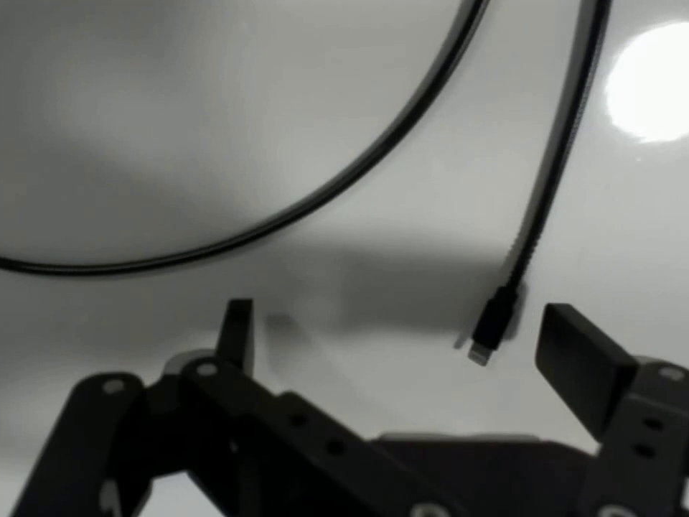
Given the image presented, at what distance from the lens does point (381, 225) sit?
16.2cm

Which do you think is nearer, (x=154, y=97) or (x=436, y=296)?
(x=154, y=97)

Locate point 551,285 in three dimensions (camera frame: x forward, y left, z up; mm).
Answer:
(174, -66, -9)

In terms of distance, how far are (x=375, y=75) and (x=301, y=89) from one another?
2.0 centimetres

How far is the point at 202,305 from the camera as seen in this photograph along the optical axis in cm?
16.9

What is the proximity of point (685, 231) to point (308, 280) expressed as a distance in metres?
0.116

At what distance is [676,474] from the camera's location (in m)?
0.083

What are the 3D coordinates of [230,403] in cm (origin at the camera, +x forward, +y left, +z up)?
(10.0, 2.2, -2.8)

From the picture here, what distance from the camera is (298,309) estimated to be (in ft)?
0.563

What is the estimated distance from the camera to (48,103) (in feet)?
0.465

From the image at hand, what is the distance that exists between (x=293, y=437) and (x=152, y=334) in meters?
0.103

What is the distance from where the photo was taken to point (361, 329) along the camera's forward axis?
0.577 feet

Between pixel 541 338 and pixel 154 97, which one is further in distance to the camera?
pixel 541 338

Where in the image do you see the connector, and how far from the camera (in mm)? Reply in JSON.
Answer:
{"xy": [495, 317], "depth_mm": 169}

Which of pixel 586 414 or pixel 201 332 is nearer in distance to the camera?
pixel 586 414

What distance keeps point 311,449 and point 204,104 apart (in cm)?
10.2

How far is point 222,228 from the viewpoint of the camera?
6.27 inches

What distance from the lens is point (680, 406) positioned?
0.103 meters
